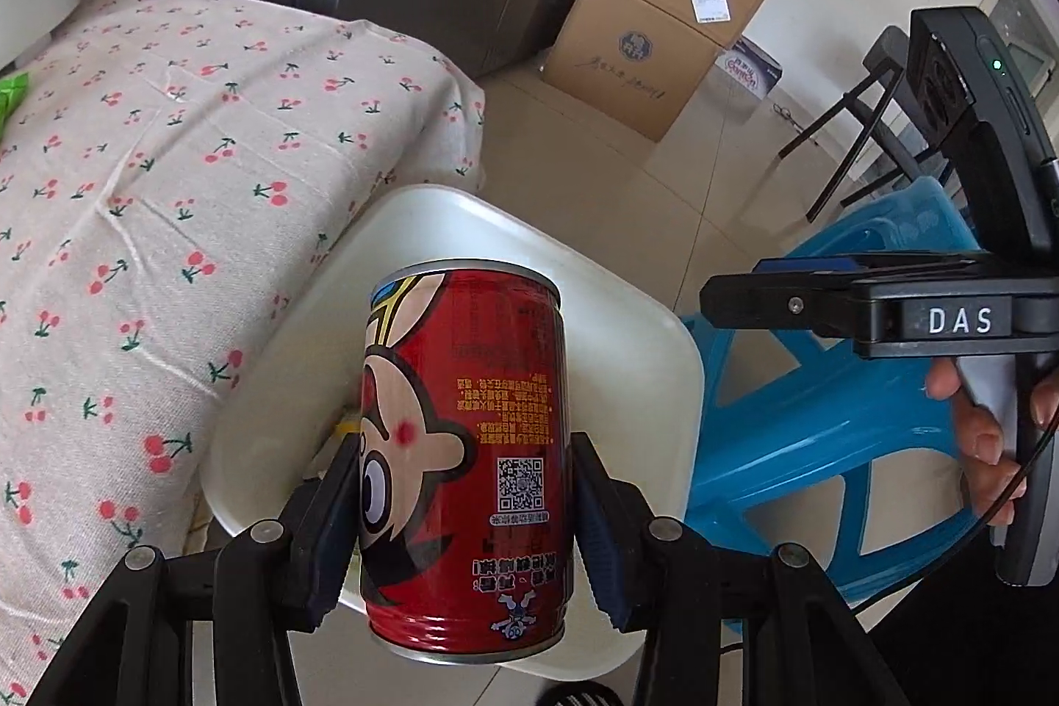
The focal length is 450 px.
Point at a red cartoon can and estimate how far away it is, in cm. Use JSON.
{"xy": [464, 471], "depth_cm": 8.5}
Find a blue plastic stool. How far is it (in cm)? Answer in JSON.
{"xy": [840, 411], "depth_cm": 25.2}
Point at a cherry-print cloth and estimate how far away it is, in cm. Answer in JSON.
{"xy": [190, 150], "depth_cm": 17.0}
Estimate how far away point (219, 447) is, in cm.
14.8
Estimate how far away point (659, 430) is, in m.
0.250
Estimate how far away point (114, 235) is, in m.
0.140
